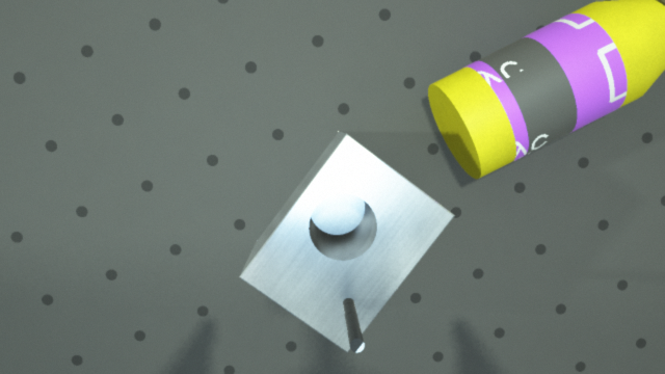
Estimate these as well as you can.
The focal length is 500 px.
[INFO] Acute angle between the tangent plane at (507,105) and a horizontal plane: 8°
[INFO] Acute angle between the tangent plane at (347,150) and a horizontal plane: 0°
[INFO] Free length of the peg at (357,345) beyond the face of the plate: 0.03 metres
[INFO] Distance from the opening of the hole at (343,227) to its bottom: 0.04 metres
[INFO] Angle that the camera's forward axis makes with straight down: 8°
